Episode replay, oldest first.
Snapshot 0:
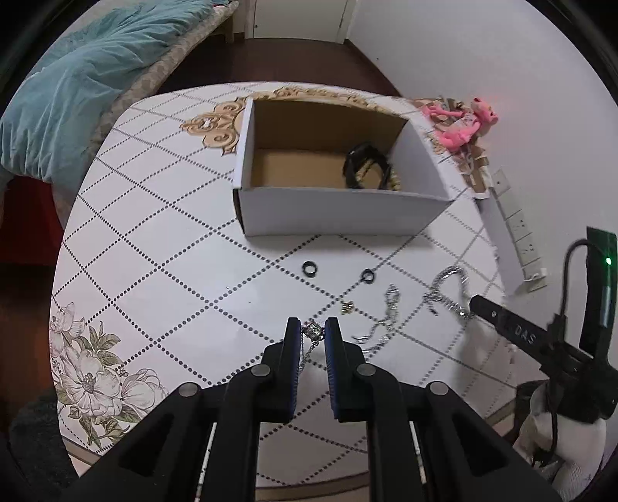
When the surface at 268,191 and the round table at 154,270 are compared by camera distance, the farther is the round table at 154,270.
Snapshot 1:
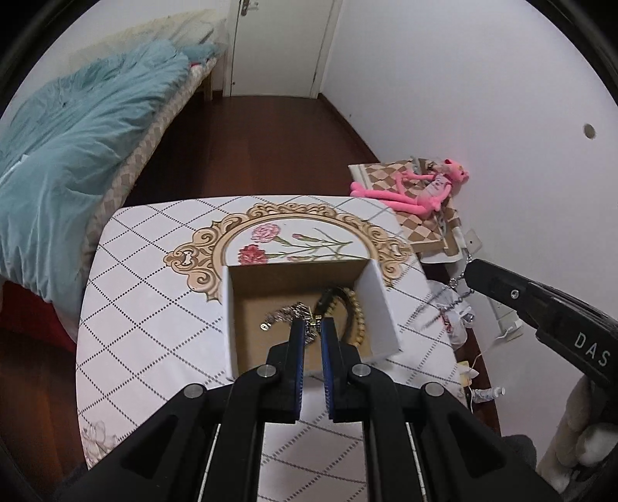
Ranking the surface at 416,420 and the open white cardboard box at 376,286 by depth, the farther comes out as the open white cardboard box at 376,286.
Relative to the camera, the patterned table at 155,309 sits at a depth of 10 inches.
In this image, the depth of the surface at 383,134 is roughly 47 inches.
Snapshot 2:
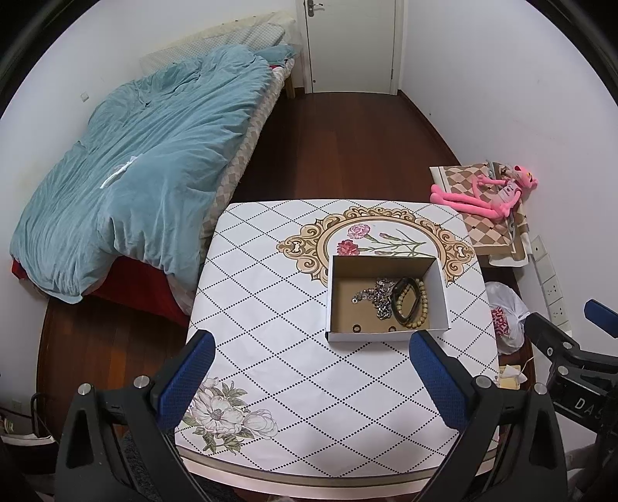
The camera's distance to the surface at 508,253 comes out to 26 inches.
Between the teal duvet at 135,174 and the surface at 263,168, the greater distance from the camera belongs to the surface at 263,168.
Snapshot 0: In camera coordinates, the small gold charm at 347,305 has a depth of 8 inches.
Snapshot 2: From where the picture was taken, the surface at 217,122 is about 22 inches away.
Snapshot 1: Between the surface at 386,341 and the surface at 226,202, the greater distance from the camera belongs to the surface at 226,202.
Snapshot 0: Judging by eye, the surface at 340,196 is 6 inches from the camera.
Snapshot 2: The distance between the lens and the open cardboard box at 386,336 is 12 inches.
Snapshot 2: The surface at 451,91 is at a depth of 38 inches.
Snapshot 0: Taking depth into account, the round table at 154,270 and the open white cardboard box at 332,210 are 6 inches apart.
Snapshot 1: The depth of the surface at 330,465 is 8 inches.
